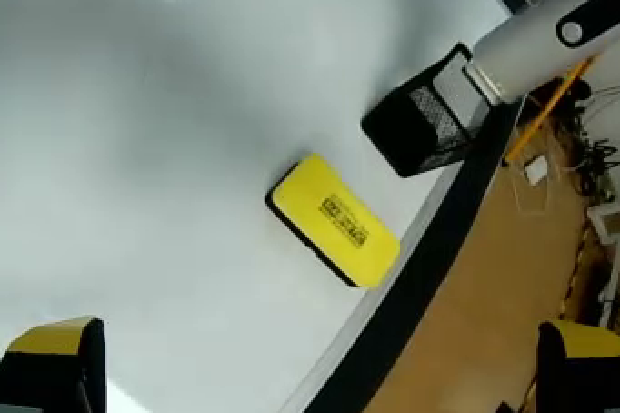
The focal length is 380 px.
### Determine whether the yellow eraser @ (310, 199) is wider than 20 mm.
yes

